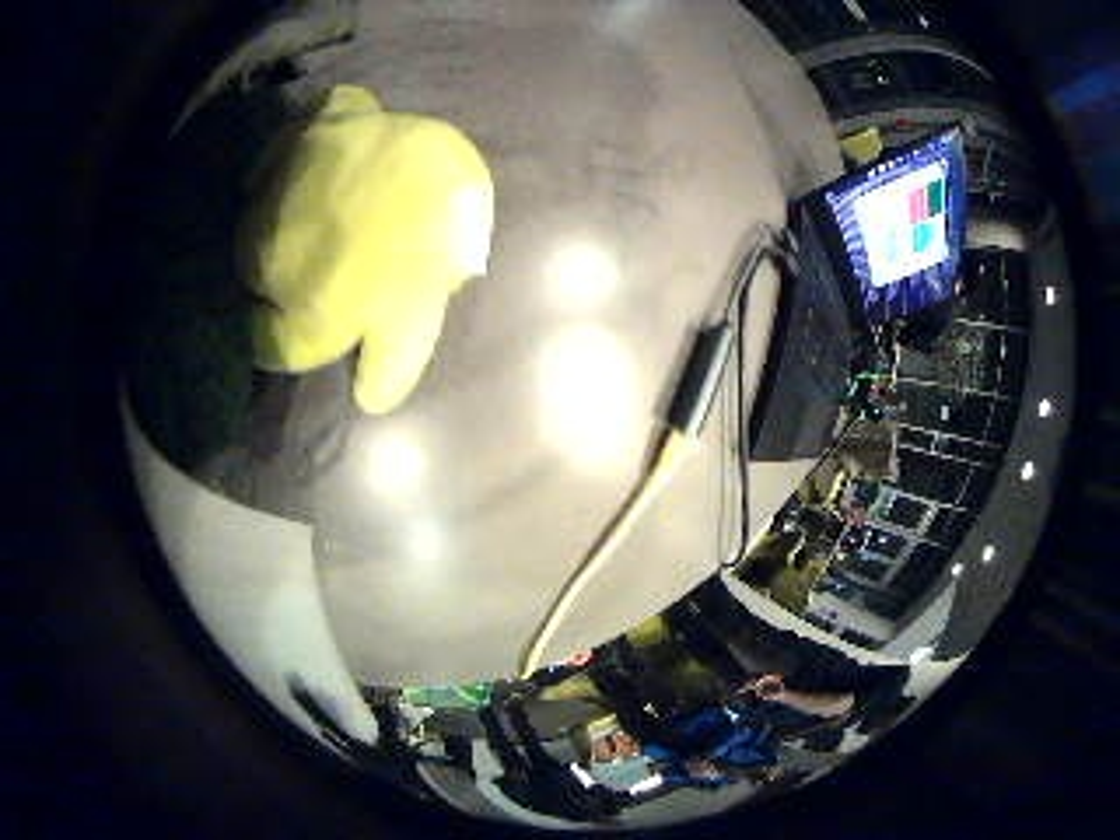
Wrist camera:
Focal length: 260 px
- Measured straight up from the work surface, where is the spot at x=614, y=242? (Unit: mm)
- 0 mm
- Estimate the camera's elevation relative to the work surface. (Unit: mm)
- 104 mm
